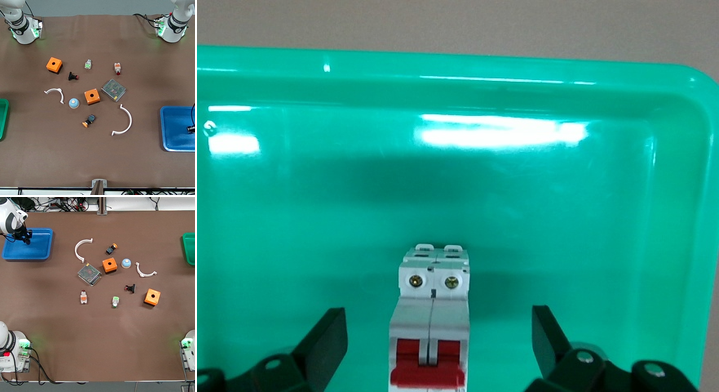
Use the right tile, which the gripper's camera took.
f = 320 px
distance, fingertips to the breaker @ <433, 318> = 2.0 centimeters
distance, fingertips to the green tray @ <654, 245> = 13.6 centimeters
